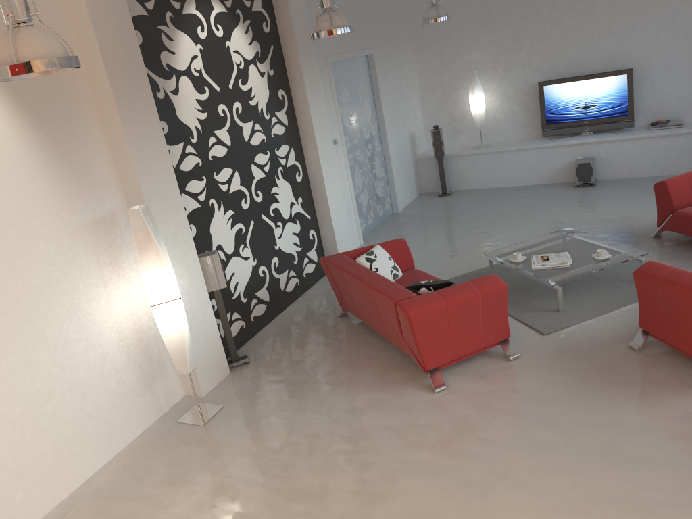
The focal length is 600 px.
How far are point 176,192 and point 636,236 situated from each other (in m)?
5.09

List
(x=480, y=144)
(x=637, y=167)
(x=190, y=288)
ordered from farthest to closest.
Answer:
(x=480, y=144)
(x=637, y=167)
(x=190, y=288)

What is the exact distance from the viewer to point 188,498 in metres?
3.96

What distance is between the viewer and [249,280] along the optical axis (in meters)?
6.12

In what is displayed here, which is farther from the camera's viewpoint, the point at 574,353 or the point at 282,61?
the point at 282,61

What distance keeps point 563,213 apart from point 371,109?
3174 millimetres

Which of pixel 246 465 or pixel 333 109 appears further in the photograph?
pixel 333 109

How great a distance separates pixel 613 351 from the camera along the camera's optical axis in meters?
4.68

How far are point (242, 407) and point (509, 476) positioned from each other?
224cm

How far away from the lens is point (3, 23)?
12.6ft

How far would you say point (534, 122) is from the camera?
9.99 meters

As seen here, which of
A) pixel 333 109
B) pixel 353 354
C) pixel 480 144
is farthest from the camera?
pixel 480 144

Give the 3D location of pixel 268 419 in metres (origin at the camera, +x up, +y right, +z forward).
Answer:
(-1.25, -0.60, 4.67)

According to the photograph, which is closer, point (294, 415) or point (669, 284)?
point (669, 284)

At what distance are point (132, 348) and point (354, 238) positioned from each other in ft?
13.4

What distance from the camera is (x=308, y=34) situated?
270 inches

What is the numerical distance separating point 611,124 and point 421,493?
7606mm

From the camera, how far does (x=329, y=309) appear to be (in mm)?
6495

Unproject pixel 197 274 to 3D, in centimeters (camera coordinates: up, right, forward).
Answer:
(-12, -127, 515)

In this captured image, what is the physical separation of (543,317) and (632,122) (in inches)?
207

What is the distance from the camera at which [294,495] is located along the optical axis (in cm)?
379

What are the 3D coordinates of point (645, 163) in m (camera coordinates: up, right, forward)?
(1.44, 4.47, 8.95)

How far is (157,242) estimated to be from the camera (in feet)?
14.4
